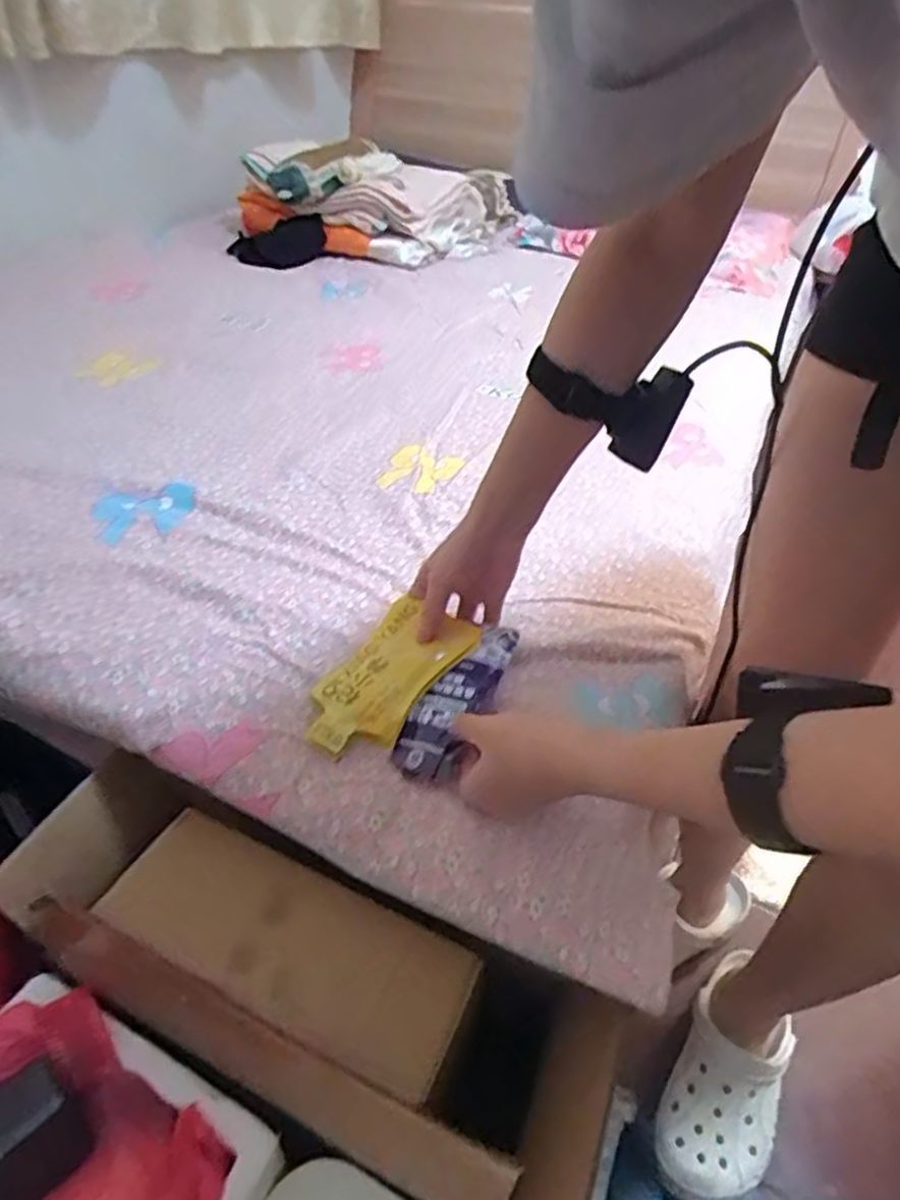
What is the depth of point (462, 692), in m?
0.528
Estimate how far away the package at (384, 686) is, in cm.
54.2
